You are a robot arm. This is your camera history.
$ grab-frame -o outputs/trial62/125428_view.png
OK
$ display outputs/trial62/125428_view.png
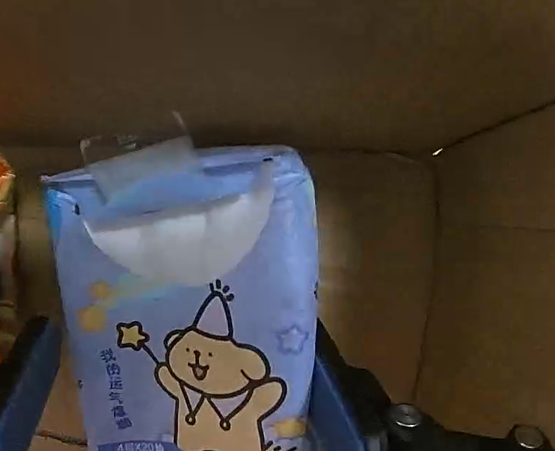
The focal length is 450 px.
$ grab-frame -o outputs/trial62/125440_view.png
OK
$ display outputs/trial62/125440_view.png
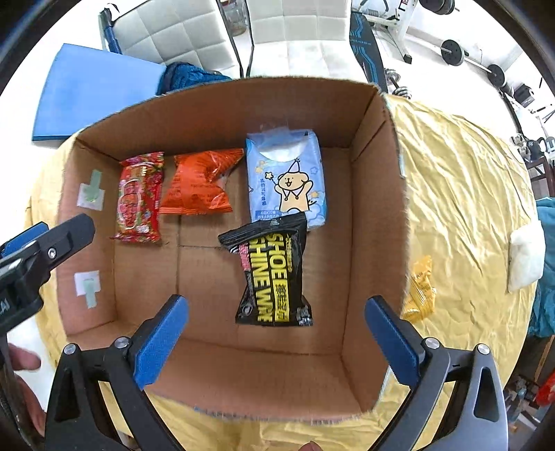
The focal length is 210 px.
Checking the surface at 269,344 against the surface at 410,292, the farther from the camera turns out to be the surface at 269,344.
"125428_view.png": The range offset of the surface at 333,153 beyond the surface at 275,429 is 42mm.
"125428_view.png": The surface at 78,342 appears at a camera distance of 96mm.
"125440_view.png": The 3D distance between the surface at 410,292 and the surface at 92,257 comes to 373mm.
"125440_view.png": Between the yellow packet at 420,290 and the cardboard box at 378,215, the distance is 101mm.
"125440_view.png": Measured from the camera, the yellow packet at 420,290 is 173mm away.
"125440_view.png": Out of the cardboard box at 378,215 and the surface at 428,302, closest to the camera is the cardboard box at 378,215.
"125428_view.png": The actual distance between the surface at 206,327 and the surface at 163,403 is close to 22mm.
